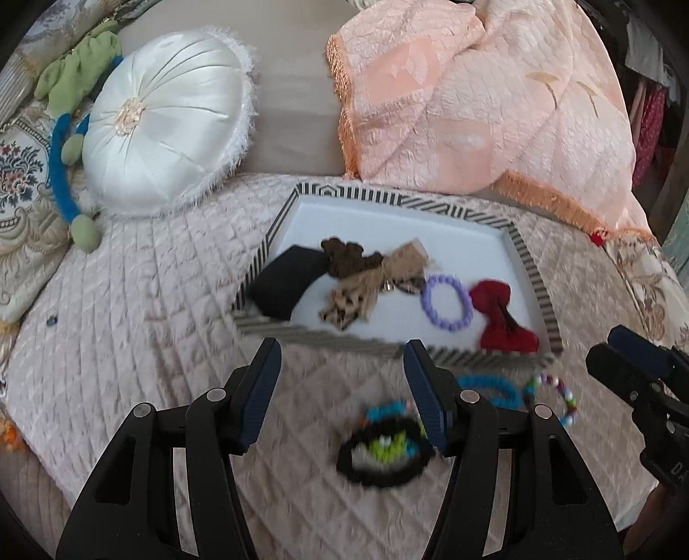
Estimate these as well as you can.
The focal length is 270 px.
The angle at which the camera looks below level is 47°.
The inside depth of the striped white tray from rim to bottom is 0.032 meters.
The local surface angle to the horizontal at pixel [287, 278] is 23°.
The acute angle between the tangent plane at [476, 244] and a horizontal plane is 2°.
